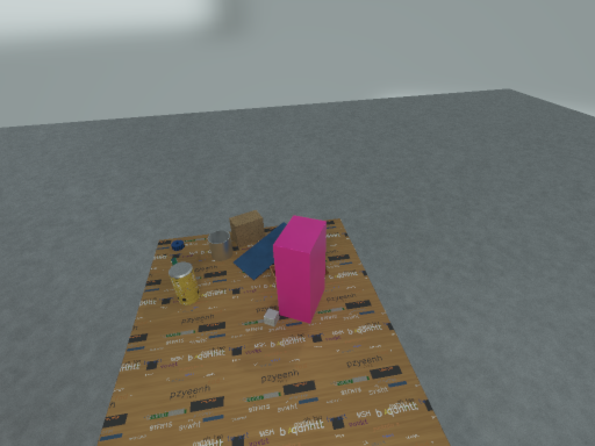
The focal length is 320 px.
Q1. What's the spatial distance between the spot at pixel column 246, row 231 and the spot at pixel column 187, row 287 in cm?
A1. 31.3

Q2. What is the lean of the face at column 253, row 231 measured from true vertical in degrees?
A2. 0

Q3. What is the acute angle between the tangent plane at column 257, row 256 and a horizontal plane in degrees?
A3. 12

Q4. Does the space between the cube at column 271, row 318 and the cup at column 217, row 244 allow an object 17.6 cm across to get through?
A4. Yep

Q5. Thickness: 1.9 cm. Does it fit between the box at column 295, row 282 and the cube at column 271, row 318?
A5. Nope

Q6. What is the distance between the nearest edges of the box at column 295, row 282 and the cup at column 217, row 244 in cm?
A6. 26.5

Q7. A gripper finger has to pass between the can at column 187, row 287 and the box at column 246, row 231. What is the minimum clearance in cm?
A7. 23.0

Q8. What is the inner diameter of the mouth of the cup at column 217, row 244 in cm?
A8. 7.2

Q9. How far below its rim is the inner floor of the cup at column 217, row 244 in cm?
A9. 6.9

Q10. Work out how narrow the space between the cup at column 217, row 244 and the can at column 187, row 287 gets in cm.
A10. 14.2

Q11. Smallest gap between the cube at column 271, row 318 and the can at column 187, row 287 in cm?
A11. 22.7

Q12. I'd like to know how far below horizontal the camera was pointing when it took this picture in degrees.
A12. 35

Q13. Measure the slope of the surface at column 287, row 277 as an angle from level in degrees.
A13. 90

